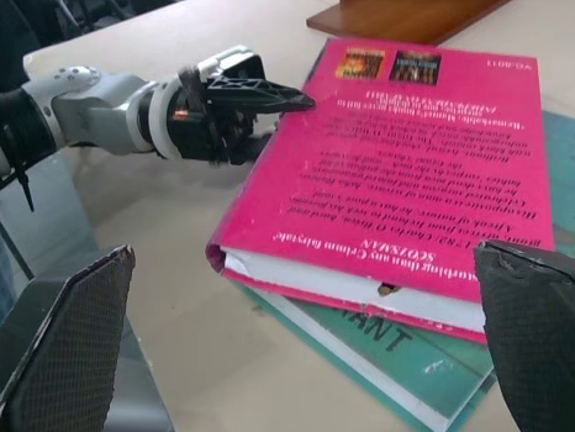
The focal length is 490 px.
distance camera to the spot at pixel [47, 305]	0.068 meters
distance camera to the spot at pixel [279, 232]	0.261 meters
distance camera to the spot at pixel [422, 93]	0.330 meters
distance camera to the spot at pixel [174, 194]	0.382 meters
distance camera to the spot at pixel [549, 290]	0.076 meters
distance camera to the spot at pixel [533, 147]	0.285 meters
